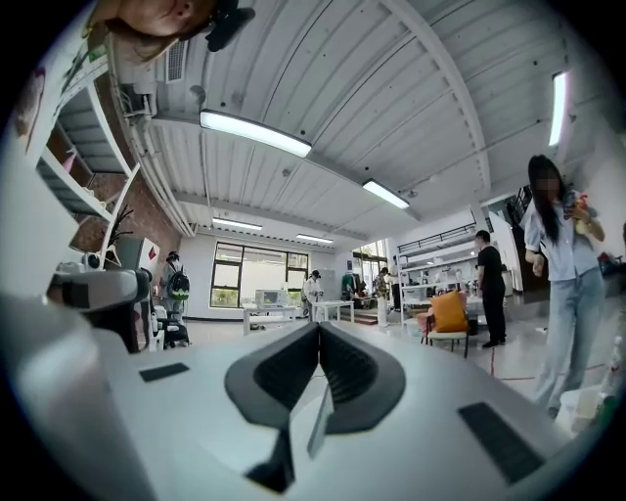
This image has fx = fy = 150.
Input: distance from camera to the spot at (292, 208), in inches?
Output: 135.3
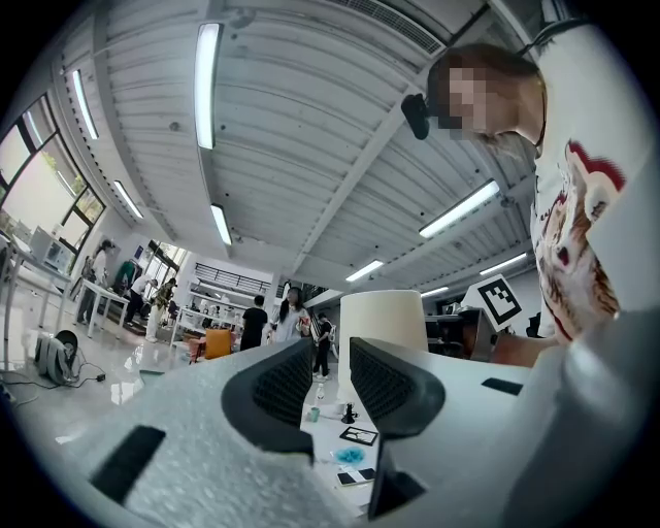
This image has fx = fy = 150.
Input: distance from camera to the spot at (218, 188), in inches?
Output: 83.4
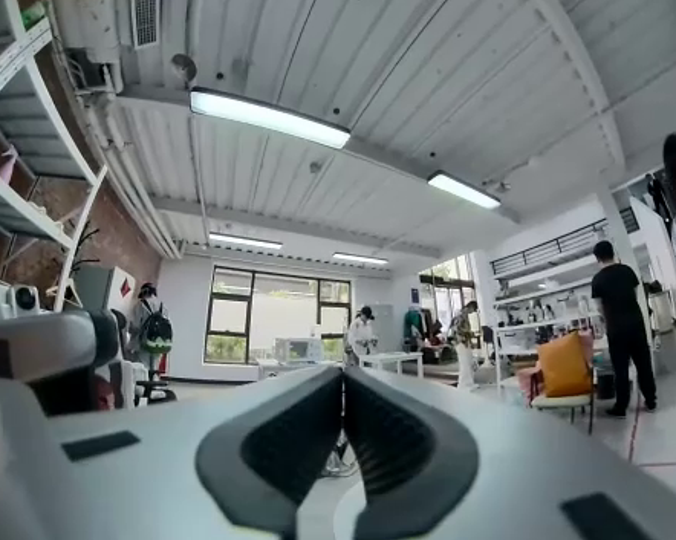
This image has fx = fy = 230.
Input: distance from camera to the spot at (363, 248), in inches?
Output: 192.1
